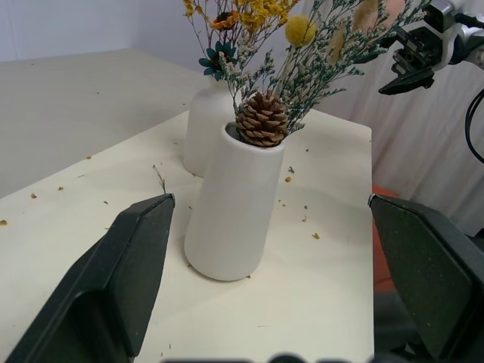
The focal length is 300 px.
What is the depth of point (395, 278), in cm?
8.7
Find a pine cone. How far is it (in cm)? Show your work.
Location: (262, 118)
Opposite edges: (262, 93), (262, 147)
Apparent span = 147 - 93 = 54 px
True span ≈ 3.9 cm
Distance = focal length × true span / apparent span = 300 × 3.9 / 54 = 21.7 cm
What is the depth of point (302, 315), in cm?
26.9
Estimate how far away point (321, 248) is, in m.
0.351
